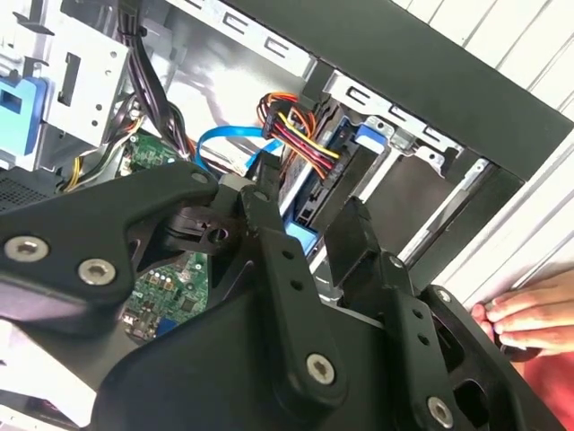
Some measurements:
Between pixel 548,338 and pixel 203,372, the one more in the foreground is pixel 203,372.
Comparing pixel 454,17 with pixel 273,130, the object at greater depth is pixel 454,17.
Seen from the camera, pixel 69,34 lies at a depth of 18.1 cm.
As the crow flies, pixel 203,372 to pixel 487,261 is 44.9 cm.
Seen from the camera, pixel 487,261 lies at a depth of 42.8 cm.
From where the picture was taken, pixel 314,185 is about 22.7 cm away.
